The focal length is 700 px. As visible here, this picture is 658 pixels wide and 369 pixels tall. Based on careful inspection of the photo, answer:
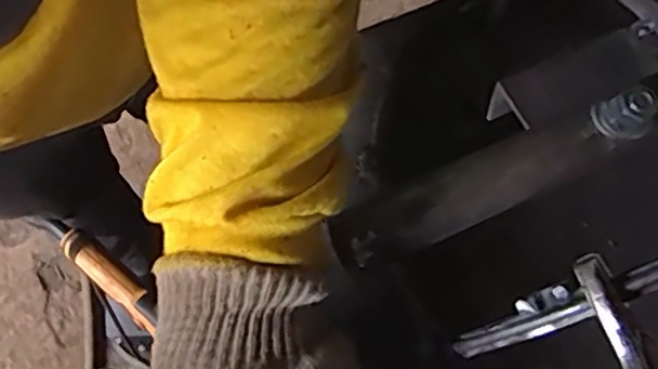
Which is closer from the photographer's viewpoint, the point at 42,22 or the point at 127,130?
the point at 42,22

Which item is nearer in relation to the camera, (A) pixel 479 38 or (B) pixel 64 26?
(B) pixel 64 26

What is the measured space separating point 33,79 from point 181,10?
0.078m

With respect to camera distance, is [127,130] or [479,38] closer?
[479,38]

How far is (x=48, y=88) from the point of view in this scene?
0.306 meters

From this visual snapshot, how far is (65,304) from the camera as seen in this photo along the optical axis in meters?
1.134

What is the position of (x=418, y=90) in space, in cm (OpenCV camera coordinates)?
(5.1, -5.4, 42.0)

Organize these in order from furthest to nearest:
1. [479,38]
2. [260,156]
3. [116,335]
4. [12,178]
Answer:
[116,335], [12,178], [479,38], [260,156]

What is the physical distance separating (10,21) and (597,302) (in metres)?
0.246

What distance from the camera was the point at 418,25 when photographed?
1.340 ft

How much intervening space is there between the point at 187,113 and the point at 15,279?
3.333 ft

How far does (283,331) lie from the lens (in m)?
0.266

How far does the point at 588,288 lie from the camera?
26.3 cm

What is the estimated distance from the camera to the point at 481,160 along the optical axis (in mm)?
331

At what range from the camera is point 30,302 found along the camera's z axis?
1125 mm

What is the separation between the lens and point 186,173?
10.25 inches

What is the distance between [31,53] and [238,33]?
0.310 feet

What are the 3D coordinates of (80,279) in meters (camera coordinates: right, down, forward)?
(-0.421, 0.161, 1.151)

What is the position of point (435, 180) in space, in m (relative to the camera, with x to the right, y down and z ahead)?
(0.048, -0.002, 0.326)

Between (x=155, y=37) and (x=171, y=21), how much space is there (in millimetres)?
12

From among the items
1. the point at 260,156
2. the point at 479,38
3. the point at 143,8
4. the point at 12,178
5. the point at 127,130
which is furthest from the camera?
the point at 127,130

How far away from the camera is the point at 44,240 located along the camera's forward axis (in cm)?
116.3

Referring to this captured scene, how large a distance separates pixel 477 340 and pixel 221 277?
0.120m
